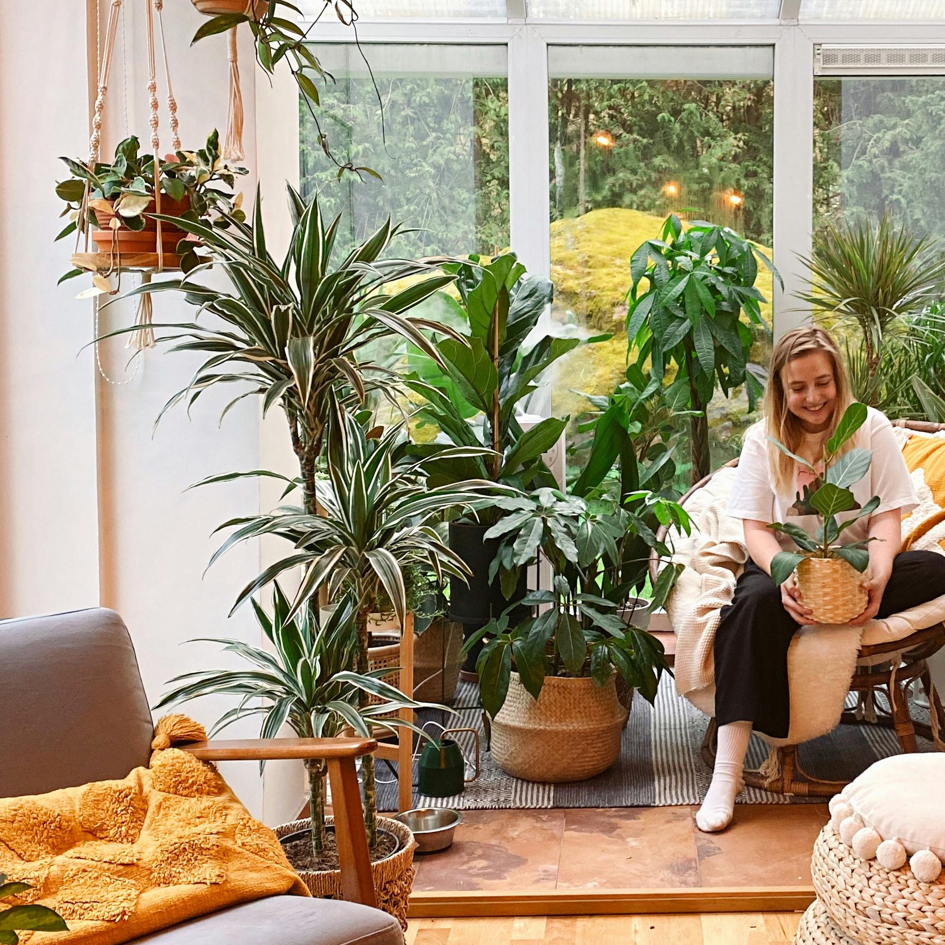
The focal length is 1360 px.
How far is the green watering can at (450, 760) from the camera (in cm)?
366.2
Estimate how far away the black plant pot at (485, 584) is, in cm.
421.9
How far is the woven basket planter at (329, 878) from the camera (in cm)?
262.9
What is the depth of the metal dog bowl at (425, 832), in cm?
331.1
